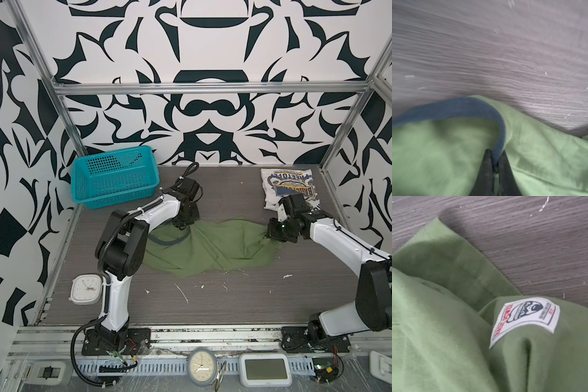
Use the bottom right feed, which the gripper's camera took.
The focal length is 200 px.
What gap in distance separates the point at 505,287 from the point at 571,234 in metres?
0.066

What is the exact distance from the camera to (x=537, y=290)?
0.507ft

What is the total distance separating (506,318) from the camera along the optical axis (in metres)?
0.105

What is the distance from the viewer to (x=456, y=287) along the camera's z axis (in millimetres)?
183

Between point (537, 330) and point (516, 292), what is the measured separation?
7.4cm

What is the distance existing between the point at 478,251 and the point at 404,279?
60mm

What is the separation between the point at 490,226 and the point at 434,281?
0.229 feet

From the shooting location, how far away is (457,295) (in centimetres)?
18.4

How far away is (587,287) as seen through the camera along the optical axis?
13.7cm

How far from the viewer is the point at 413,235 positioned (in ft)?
0.677

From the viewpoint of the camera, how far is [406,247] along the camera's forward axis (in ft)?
0.669

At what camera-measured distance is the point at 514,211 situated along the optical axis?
0.158 m

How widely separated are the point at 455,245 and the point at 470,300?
1.82 inches

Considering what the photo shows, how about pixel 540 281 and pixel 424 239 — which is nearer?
pixel 540 281

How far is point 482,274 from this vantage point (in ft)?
0.566

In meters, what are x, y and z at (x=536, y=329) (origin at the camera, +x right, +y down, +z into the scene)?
(0.022, 0.016, 0.090)

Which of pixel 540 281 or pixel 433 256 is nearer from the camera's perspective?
pixel 540 281

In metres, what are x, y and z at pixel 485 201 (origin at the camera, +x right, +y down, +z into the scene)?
(-0.002, -0.072, 0.168)

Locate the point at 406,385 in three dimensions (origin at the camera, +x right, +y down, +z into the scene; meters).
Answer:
(-0.065, 0.069, 0.168)

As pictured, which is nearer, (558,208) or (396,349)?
(558,208)
